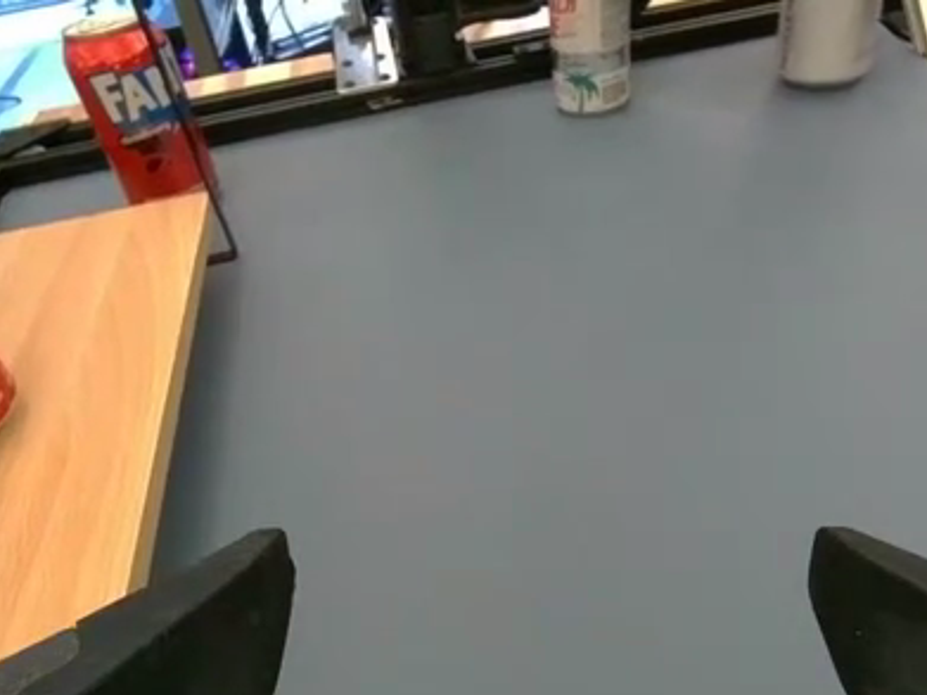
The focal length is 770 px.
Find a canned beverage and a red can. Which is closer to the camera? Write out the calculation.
Canned beverage: pixel (586, 69), depth ≈ 60.4 cm
Red can: pixel (133, 105), depth ≈ 52.0 cm
Compare the depths: 52.0 < 60.4
Closer: red can
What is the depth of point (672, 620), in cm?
28.2
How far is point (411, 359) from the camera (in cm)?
42.4
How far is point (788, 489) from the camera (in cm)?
32.2
